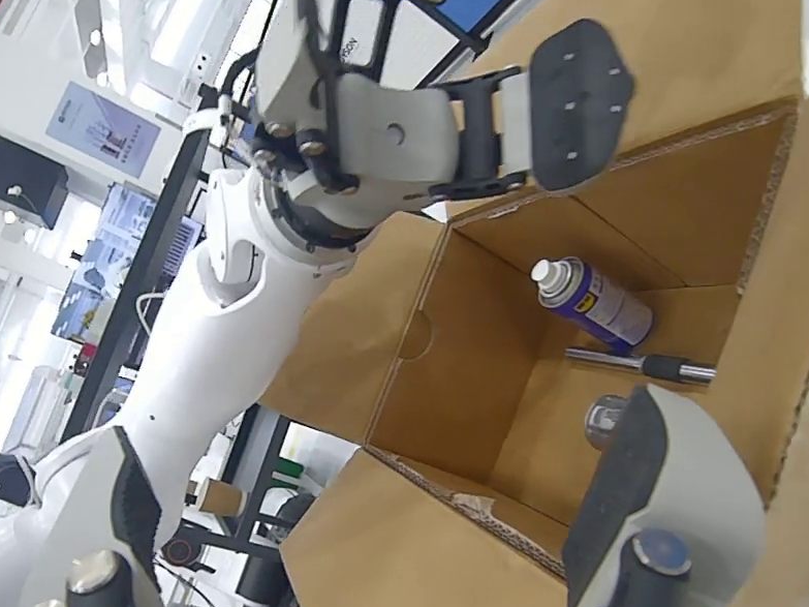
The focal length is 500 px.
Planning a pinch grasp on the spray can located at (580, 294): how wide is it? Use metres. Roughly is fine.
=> 0.04
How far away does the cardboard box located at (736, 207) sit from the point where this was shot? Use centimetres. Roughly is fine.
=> 28
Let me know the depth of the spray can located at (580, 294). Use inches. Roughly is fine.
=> 15
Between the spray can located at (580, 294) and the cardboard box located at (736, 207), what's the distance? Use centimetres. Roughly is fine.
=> 12
